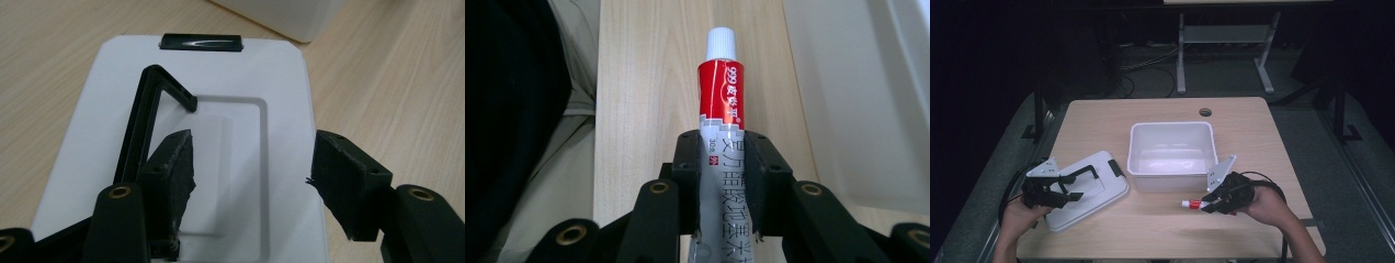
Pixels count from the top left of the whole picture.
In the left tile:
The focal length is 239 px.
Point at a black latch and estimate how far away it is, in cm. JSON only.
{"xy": [200, 43], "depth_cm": 19.5}
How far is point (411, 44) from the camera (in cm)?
23.9
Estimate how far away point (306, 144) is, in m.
0.162
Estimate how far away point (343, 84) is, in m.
0.217
